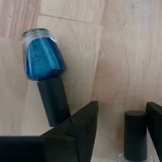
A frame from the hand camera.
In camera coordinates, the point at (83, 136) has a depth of 2.7 inches.
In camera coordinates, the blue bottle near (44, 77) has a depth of 3.4 inches.
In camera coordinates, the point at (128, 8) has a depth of 3.6 inches.
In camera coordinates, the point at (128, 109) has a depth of 3.9 inches.
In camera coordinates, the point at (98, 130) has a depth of 4.0 inches.
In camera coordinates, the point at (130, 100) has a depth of 3.8 inches.
